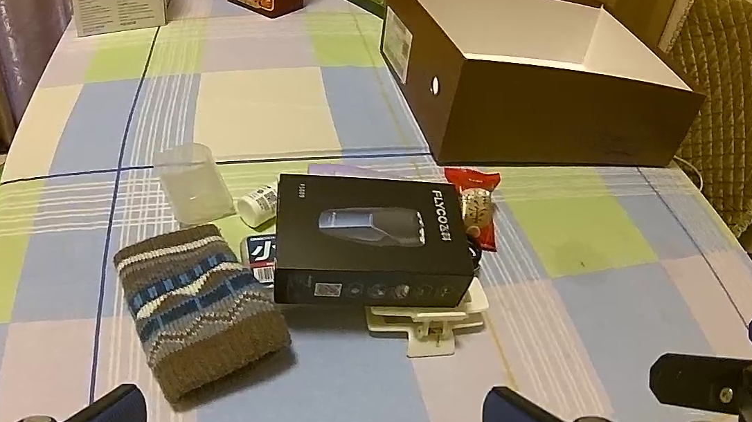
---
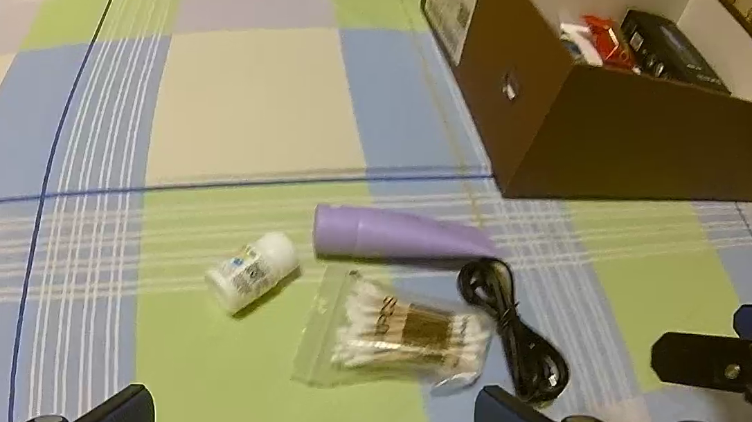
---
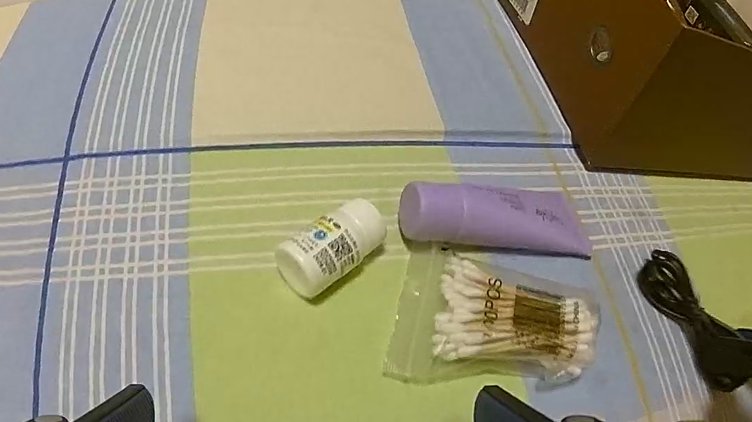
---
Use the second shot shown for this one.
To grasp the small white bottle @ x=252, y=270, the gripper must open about 1.0 inches.
